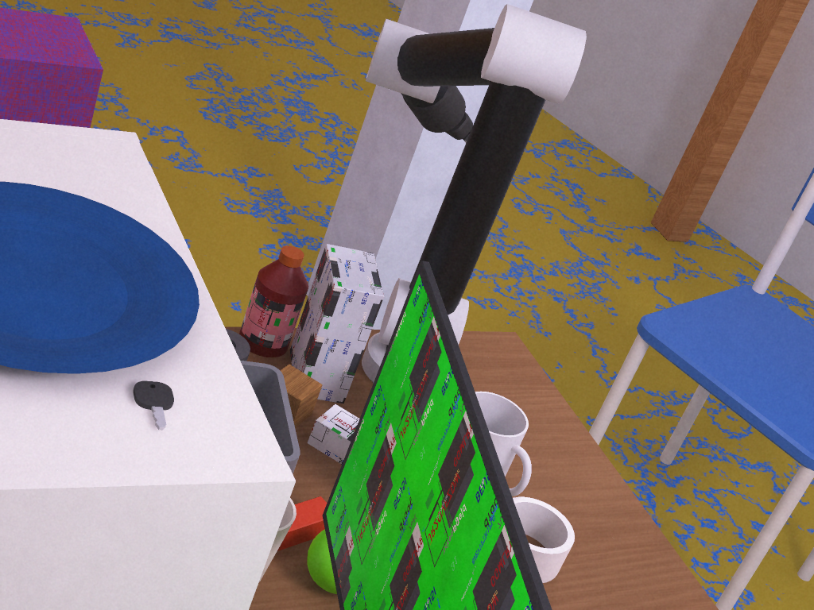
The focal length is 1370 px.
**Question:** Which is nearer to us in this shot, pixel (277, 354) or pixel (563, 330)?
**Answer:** pixel (277, 354)

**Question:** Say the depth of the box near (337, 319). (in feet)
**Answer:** 5.5

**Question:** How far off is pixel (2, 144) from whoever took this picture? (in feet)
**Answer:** 3.5

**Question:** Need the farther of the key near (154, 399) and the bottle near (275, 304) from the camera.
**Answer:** bottle

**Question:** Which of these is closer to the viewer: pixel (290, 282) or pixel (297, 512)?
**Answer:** pixel (297, 512)

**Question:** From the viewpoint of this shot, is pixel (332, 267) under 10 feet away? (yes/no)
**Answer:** Yes.

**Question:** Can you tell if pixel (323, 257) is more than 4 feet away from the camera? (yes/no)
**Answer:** Yes.

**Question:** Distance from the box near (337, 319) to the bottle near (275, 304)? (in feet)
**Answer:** 0.3

